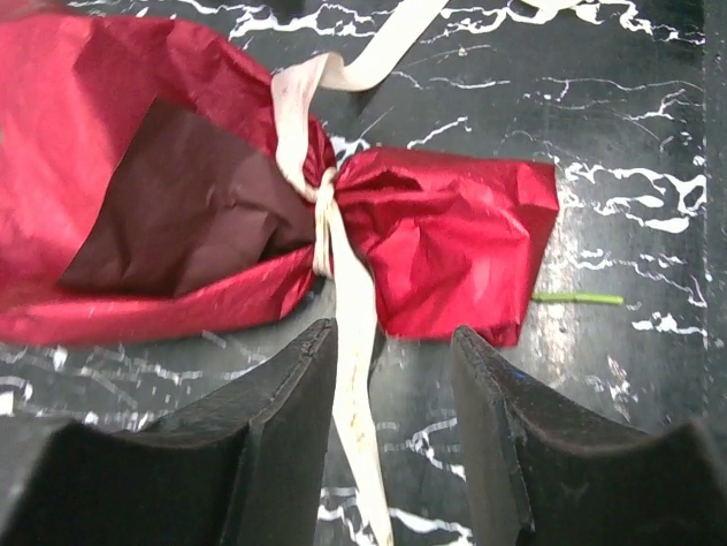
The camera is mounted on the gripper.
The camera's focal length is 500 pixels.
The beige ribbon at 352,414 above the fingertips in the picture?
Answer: No.
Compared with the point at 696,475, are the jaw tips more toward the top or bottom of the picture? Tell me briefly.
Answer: The jaw tips are closer to the top edge than the point at 696,475.
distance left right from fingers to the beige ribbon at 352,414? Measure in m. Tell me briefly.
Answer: 0.026 metres left, roughly.
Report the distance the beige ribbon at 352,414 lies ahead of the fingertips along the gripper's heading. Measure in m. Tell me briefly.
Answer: Roughly 0.048 metres.
